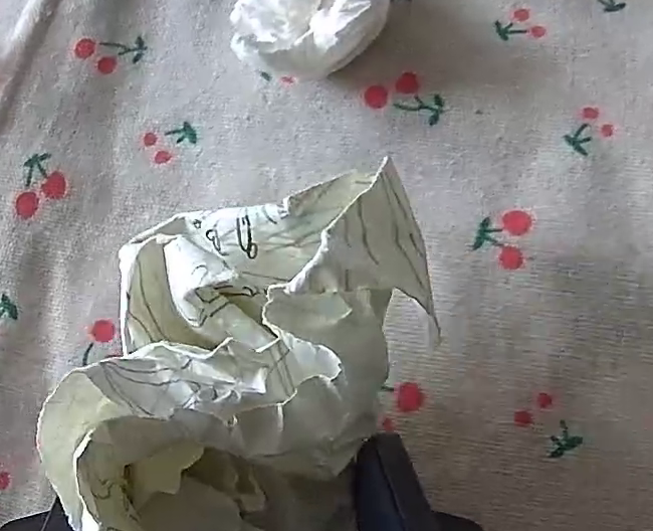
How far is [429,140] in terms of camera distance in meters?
0.163

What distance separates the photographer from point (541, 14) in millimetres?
168

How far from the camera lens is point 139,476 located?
3.61 inches

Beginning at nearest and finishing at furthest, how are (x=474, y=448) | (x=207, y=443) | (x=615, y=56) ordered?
1. (x=207, y=443)
2. (x=474, y=448)
3. (x=615, y=56)

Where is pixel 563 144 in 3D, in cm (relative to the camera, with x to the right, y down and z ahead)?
(5.3, -2.7, 15.8)

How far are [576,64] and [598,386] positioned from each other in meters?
0.074

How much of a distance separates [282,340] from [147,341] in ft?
0.073

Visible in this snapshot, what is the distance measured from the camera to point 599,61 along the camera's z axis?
0.533ft

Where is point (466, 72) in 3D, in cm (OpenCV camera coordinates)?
(3.3, -4.5, 16.7)

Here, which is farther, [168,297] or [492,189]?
[492,189]

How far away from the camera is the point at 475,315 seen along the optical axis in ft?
0.490

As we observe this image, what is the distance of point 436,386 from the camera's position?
146 mm

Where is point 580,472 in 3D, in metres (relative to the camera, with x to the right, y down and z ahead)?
(0.051, 0.040, 0.136)

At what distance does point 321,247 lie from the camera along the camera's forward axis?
4.01 inches

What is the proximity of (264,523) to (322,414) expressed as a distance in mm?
21

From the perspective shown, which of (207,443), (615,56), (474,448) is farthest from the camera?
(615,56)

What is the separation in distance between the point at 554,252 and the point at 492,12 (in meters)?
0.063

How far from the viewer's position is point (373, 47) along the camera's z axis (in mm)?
173

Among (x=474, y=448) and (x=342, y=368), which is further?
(x=474, y=448)

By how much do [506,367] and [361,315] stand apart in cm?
5.5

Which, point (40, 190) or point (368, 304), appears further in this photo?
point (40, 190)

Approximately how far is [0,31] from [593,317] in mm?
171

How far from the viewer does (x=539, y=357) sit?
145 millimetres
